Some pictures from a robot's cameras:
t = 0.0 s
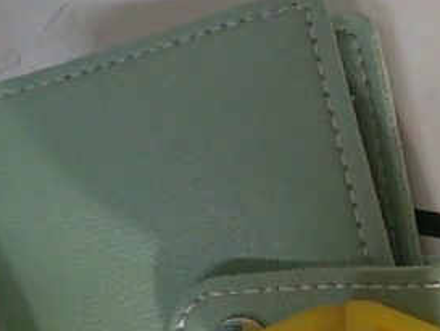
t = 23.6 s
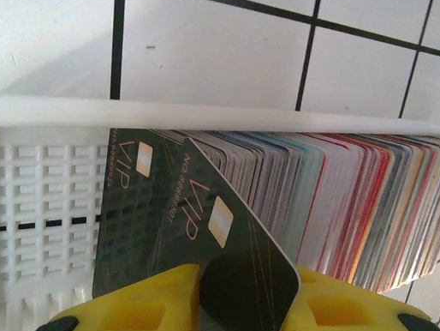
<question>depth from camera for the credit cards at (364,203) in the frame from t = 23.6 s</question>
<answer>5.9 in</answer>
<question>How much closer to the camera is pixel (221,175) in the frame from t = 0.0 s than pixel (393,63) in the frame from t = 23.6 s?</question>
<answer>4.4 in</answer>
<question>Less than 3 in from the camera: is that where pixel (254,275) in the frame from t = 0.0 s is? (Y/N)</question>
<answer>N</answer>
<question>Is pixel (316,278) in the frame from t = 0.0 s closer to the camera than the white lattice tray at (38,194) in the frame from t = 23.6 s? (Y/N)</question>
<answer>Y</answer>
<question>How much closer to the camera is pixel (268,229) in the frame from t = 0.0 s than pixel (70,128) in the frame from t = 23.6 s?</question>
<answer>1.3 in</answer>
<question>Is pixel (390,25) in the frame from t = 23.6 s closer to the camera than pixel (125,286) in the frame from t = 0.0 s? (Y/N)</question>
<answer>N</answer>
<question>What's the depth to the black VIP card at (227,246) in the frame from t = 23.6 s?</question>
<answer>3.2 in</answer>
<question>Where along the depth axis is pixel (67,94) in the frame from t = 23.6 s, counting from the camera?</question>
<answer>5.0 in</answer>
